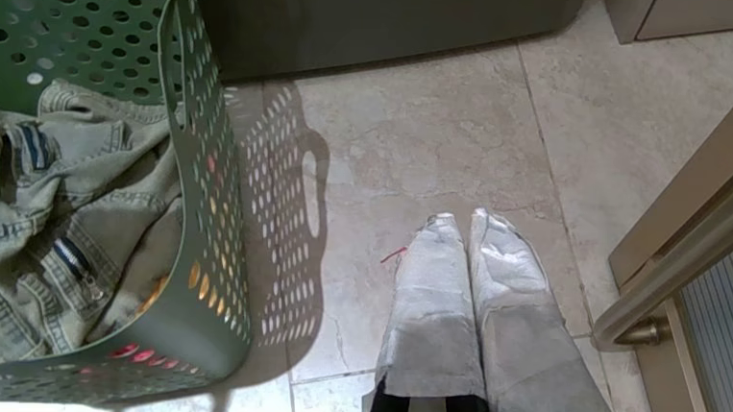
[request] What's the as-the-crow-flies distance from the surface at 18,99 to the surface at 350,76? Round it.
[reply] 37 cm.
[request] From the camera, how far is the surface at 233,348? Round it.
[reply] 57 cm.
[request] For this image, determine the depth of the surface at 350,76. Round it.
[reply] 81 cm.
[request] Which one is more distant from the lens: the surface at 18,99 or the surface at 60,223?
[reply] The surface at 18,99.
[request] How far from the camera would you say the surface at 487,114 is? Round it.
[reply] 77 cm.
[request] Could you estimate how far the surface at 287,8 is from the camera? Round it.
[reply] 69 cm.
